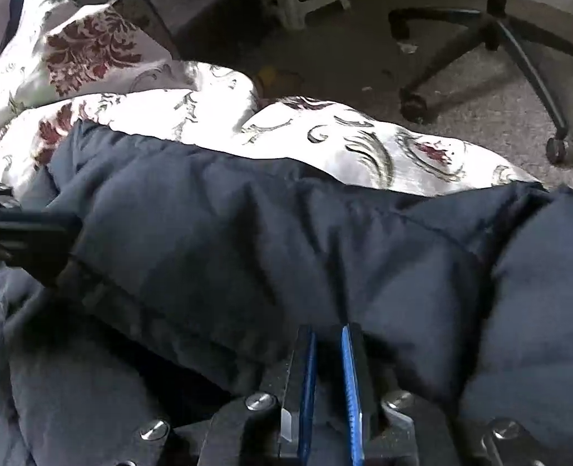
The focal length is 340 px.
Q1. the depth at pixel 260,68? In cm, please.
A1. approximately 103.7 cm

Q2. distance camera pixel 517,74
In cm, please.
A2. approximately 75.7 cm

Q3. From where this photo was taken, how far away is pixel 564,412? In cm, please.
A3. approximately 7.1 cm

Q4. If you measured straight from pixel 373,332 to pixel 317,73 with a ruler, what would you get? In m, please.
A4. approximately 1.000 m

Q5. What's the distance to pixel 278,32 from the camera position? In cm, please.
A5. approximately 113.3 cm

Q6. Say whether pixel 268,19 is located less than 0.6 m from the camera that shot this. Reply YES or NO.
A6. NO

